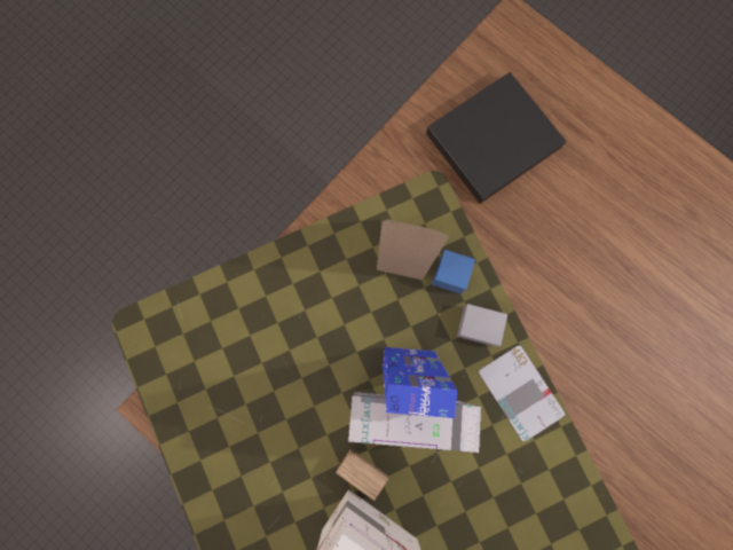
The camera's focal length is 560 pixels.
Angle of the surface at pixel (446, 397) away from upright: 77 deg
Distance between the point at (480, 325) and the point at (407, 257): 0.124 m
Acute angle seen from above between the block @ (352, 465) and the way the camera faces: 57 deg
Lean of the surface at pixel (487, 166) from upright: 90 deg
